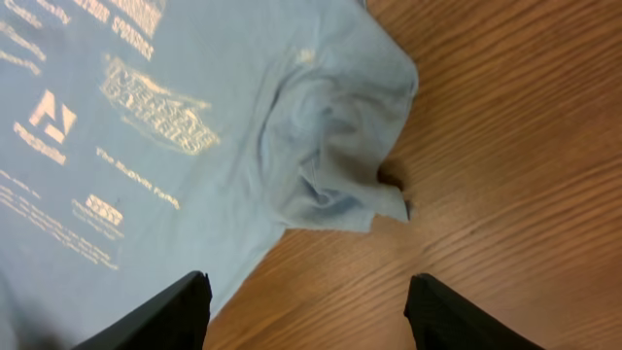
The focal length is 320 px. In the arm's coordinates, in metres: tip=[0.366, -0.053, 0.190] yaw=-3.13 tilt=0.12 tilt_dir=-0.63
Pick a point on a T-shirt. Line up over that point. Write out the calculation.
T-shirt: at (204, 116)
Where the gripper would land: (330, 135)
Error right in the picture: about -0.115 m
Error up in the picture: about 0.014 m
Picture right, in the arm's axes = (cos(yaw), sin(yaw)) = (cos(-3.13), sin(-3.13)) = (-1.000, -0.012)
Picture up, in the arm's axes = (-sin(yaw), cos(yaw)) = (0.012, -1.000)
Move = error right * picture right + error up * picture up = -0.115 * (-1.000, -0.012) + 0.014 * (0.012, -1.000) = (0.115, -0.013) m
Target = tip + move = (0.366, -0.053) + (0.115, -0.013) = (0.481, -0.066) m
Distance to move = sqrt(0.115^2 + (-0.013)^2) = 0.116 m
Lined up before moving (within 0.02 m)? 0.116 >= 0.02, so no
